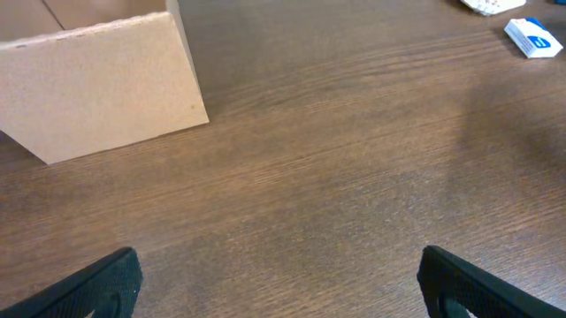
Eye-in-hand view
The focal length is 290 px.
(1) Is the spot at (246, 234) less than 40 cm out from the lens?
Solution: yes
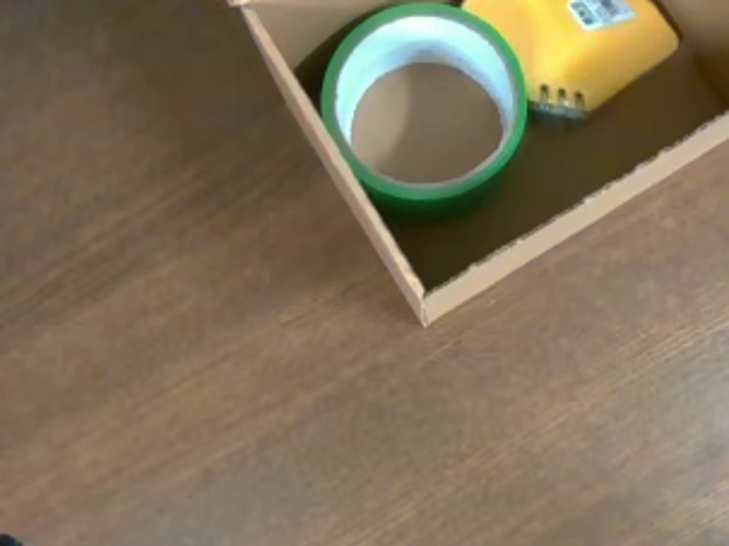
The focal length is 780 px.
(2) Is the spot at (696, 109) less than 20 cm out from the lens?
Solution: no
